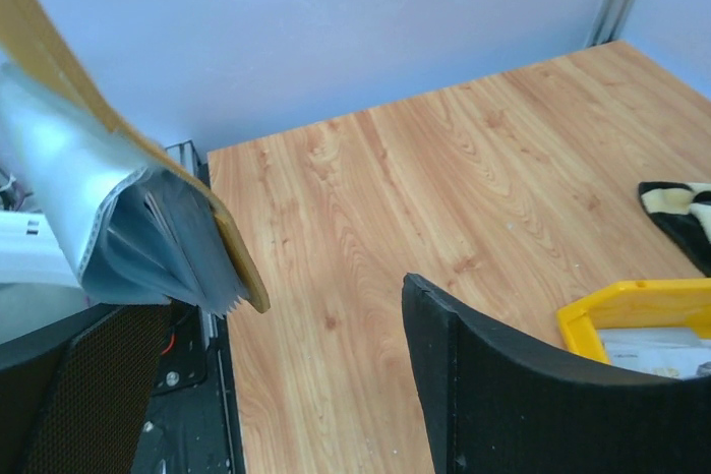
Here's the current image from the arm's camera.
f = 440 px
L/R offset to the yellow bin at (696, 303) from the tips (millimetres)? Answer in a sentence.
For the fingers to line up with the yellow bin at (696, 303), the hand should shift 353 millimetres right.
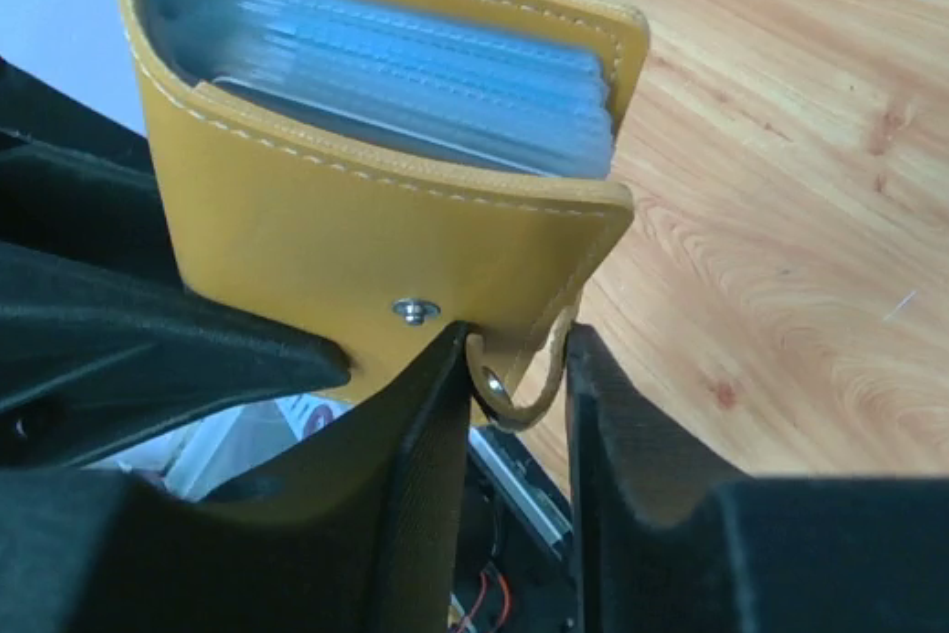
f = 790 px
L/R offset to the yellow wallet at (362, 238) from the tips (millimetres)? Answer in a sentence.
For the fingers to line up with the yellow wallet at (362, 238), the hand should shift 21 millimetres left.
